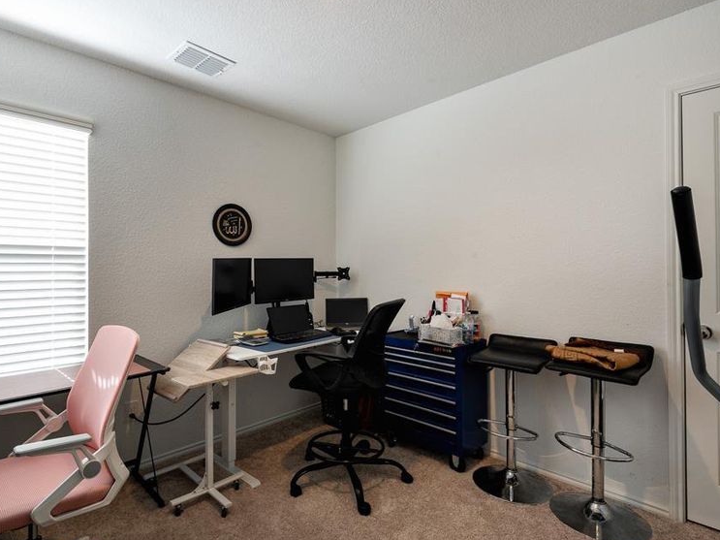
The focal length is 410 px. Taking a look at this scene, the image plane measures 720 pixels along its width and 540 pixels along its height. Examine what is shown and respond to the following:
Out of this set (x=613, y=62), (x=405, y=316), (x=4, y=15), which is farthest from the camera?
(x=405, y=316)

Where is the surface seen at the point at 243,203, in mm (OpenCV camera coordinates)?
(-968, -554, 3338)

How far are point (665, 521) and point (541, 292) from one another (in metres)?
1.36

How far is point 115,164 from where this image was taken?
260 cm

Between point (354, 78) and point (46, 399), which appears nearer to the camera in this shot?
point (46, 399)

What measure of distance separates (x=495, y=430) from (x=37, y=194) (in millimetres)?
3370

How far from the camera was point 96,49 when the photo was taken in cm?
240

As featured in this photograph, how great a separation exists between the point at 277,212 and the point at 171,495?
226 cm

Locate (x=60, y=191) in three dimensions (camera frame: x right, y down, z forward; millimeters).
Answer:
(-1841, -483, 2394)

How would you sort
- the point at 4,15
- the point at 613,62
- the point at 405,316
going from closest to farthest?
1. the point at 4,15
2. the point at 613,62
3. the point at 405,316

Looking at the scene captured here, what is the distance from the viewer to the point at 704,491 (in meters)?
2.28

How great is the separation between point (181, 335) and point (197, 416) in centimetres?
64

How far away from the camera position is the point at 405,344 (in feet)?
10.2

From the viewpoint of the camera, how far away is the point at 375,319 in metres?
2.39

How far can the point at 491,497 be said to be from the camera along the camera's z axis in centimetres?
251

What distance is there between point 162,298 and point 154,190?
0.76 metres

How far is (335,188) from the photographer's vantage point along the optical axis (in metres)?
4.16

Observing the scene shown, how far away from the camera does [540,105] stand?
285cm

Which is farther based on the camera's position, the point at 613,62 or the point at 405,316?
the point at 405,316

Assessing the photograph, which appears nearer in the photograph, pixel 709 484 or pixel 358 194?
pixel 709 484

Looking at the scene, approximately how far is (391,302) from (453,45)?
1609mm

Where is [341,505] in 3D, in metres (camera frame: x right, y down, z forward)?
(-0.11, 1.35, 2.38)

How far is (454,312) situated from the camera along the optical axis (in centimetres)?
304
